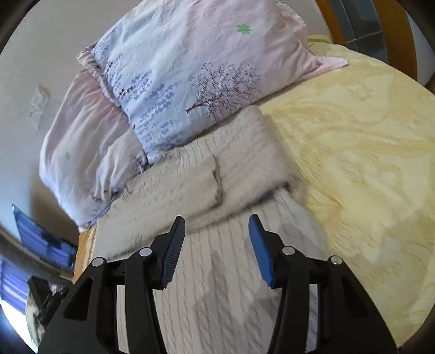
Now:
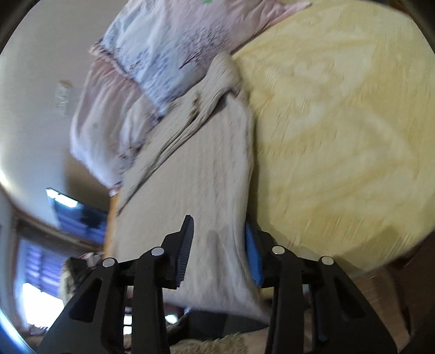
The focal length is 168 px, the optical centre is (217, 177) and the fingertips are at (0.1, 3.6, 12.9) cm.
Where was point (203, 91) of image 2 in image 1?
[224, 156]
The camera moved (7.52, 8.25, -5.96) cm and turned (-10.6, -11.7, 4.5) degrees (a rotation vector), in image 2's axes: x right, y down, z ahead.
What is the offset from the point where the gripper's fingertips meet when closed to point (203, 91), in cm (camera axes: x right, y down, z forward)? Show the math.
Match in image 1: (224, 156)
Lens distortion: noticeable, but triangulation still works here
With the camera's turn undone = (224, 156) rotated by (10.6, 11.7, -4.5) degrees = (257, 120)
Parallax in x = 257 - 203 = 54 px
Pixels from centre = 257 - 217 = 40 px
Depth = (focal length * move right - pixels from centre * move ahead) / parallax = (168 * 7.52 - 40 * (-5.96)) / 54 = (1263.36 - (-238.4)) / 54 = 1501.76 / 54 = 27.8 cm
Right of the camera ~ -2.6 cm
Down from the camera ~ -15.8 cm
Offset = (right, down, depth) - fingertips = (-2.6, -15.8, 27.8) - (0.1, 3.6, 12.9) = (-2.7, -19.4, 14.9) cm
Between the fingers? no
